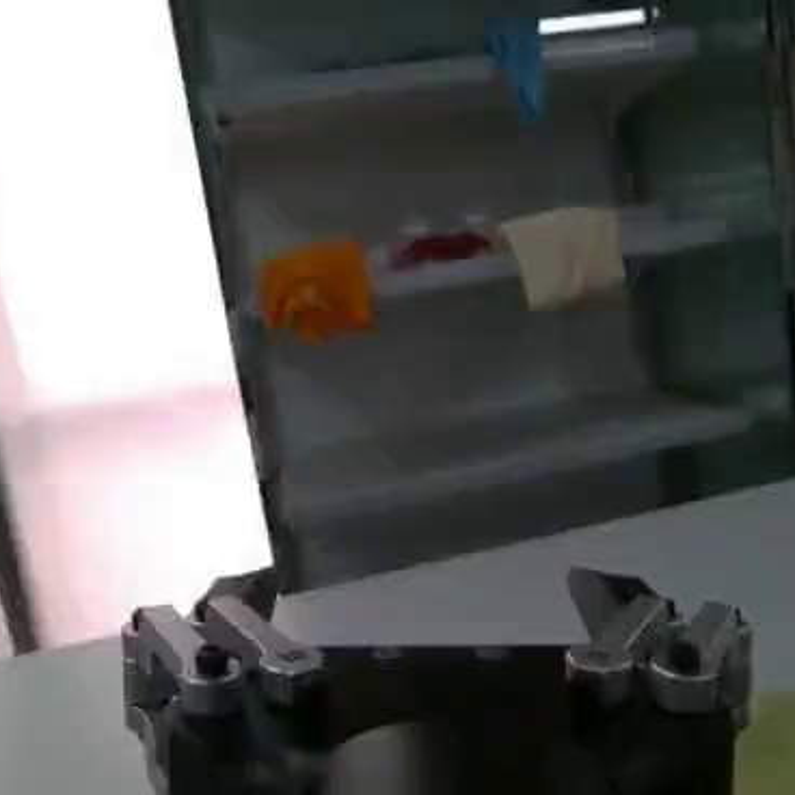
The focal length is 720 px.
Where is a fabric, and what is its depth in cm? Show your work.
Pixel: (564, 240)
Edge pixels: (556, 209), (575, 298)
Size in pixels = √((575 − 556)² + (298 − 209)²) = 91 px
Real size ≈ 15.8 cm
Depth = focal length × real size / size in pixels = 720 × 15.8 / 91 = 125.0 cm
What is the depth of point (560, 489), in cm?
165.0
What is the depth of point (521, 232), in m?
1.232
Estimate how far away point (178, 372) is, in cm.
173.2
